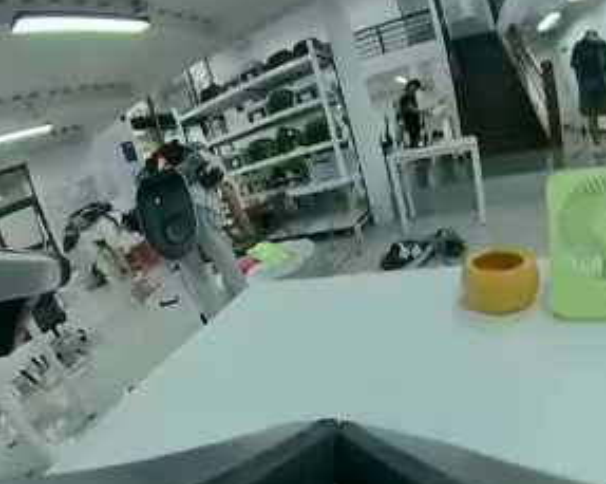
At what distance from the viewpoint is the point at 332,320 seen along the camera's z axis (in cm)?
44.2

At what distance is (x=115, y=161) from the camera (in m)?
5.409

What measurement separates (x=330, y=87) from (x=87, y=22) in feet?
7.317

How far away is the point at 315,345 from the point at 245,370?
0.313ft

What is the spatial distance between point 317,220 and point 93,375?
266.5cm

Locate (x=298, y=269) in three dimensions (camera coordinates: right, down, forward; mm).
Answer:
(-32, 198, 2308)

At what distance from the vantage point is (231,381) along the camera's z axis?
0.375 m

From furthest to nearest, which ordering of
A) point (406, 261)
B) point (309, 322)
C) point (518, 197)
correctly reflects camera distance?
point (518, 197), point (406, 261), point (309, 322)

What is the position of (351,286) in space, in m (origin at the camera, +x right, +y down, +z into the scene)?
(0.082, 0.075, 0.530)

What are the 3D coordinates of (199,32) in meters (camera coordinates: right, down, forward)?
(-1.245, -2.453, 3.397)

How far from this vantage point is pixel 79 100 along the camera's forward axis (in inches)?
153.91

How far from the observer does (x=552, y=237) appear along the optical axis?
293mm

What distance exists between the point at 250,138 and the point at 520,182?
120.53 inches

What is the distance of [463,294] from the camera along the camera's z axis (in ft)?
1.292

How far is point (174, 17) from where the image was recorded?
306.4 centimetres

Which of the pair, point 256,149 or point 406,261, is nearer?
point 406,261

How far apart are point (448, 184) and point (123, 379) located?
341.5 cm

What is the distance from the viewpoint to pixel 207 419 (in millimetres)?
317

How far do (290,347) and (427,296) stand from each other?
0.202m

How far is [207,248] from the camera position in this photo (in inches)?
77.53

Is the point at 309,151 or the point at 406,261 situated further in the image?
the point at 309,151

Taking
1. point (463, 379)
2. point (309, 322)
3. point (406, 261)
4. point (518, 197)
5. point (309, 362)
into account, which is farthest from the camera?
point (518, 197)

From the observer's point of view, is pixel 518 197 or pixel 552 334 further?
pixel 518 197
